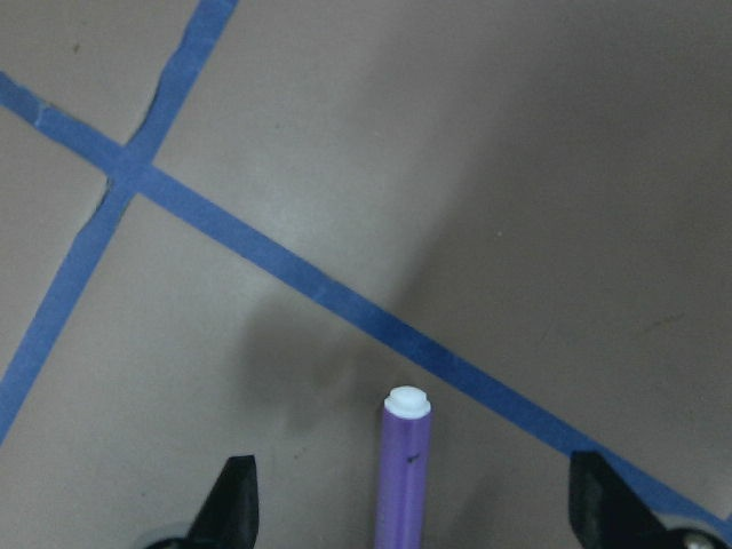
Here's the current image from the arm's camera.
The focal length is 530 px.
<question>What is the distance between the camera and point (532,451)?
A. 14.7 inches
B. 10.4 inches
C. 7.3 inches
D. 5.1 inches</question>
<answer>C</answer>
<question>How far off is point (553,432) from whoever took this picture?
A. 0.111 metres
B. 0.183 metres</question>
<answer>B</answer>
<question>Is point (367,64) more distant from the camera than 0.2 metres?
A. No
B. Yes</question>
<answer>A</answer>
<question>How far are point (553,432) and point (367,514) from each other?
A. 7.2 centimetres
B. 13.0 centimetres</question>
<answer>A</answer>
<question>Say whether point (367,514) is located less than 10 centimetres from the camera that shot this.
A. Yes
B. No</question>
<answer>B</answer>
